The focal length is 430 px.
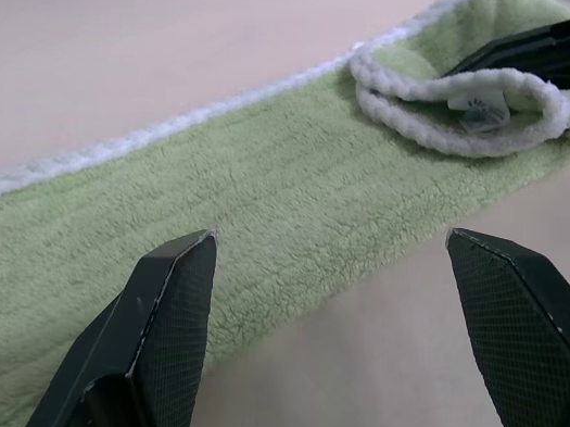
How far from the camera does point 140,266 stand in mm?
76

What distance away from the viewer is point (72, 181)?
0.556 feet

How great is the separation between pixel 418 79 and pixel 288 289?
0.365 feet

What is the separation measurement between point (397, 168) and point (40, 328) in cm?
13.6

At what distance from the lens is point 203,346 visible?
9.1cm

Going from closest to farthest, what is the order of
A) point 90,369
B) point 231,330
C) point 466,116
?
point 90,369, point 231,330, point 466,116

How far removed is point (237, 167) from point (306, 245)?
4.8cm

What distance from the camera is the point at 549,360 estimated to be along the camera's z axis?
63 millimetres

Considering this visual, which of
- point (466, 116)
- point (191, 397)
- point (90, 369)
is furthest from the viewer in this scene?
point (466, 116)

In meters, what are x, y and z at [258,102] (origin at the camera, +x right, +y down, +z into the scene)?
(-0.013, -0.053, 0.206)

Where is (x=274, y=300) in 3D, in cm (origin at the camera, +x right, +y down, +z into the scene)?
(-0.3, 2.7, 13.5)

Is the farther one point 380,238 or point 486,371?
point 380,238

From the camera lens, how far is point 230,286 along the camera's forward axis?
0.448 feet

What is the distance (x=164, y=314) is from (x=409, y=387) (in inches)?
3.15

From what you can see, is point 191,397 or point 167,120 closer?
point 191,397

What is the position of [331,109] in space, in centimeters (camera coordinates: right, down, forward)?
(2.2, -4.9, 19.9)

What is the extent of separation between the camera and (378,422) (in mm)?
112

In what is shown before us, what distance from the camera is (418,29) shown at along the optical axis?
215mm

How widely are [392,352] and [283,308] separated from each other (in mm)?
35

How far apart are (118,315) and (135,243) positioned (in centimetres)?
8.6

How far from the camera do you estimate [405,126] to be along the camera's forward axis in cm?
17.9

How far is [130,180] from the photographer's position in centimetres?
16.9

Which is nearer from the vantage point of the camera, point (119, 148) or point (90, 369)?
point (90, 369)
